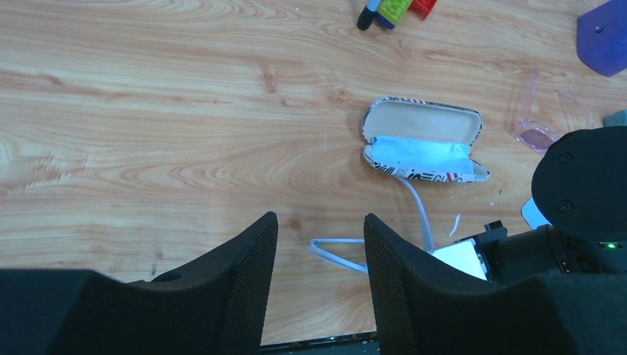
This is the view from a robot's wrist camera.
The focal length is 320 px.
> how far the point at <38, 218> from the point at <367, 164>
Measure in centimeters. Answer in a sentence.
The actual distance between the point at <38, 218> and the point at <367, 164> is close to 32.7 cm.
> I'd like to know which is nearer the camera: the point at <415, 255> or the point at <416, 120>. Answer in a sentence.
Comparing how far the point at <415, 255> and the point at <416, 120> are from the camera, the nearer is the point at <415, 255>.
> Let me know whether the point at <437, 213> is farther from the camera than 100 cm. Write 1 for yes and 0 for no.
0
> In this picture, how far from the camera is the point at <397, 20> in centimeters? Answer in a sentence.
The depth of the point at <397, 20> is 42.9 cm.
